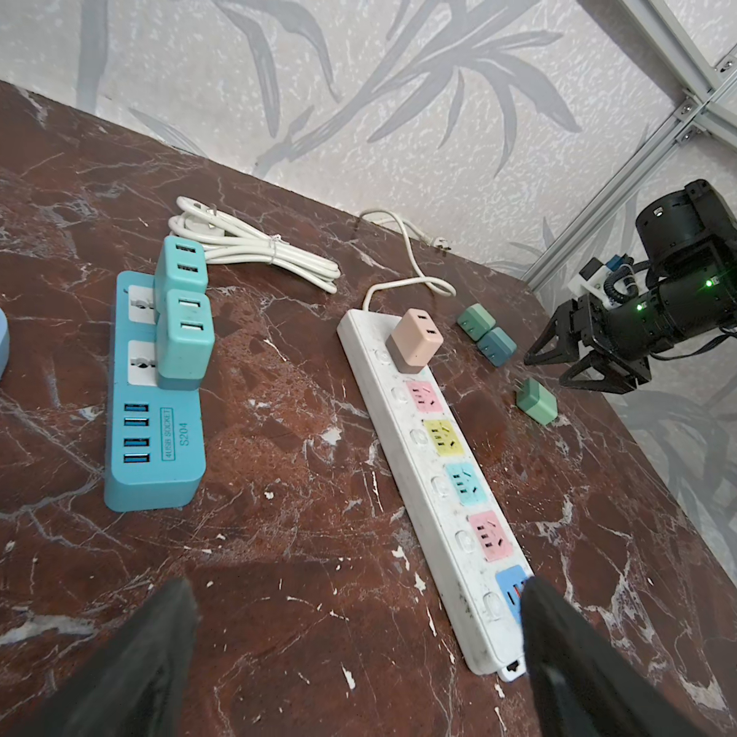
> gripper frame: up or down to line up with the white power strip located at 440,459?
down
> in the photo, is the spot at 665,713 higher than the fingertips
no
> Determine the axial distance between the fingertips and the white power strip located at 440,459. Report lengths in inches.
8.7
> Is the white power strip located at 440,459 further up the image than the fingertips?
yes
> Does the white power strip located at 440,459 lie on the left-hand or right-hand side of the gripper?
right
